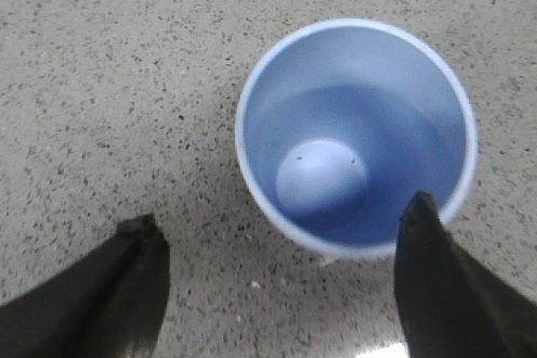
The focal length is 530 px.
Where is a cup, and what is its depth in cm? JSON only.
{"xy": [354, 117], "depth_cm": 24.6}
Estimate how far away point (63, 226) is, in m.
0.261
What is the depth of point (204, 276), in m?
0.258
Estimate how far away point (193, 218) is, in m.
0.265
